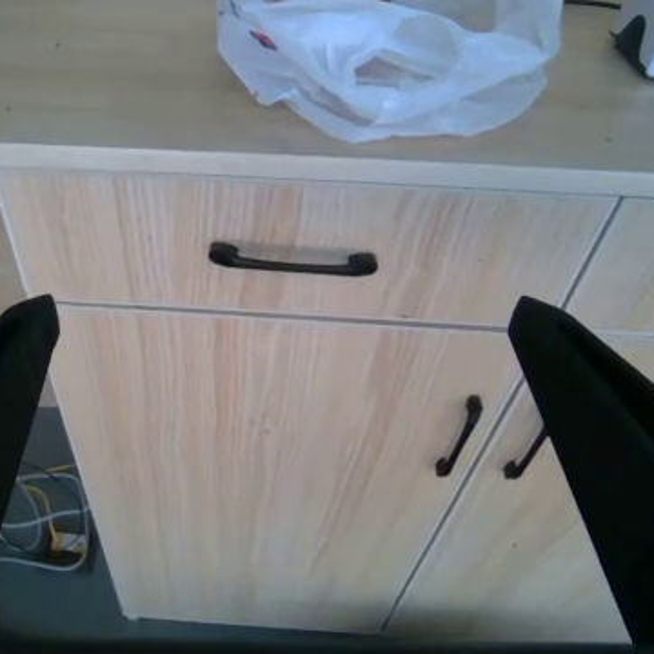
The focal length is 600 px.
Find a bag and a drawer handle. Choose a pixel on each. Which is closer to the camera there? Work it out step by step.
Bag: pixel (400, 66), depth ≈ 38.5 cm
Drawer handle: pixel (360, 266), depth ≈ 45.6 cm
Comparison: 38.5 < 45.6
Closer to the camera: bag
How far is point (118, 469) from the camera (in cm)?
69.6
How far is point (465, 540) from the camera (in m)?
0.777
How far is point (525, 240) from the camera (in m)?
0.444
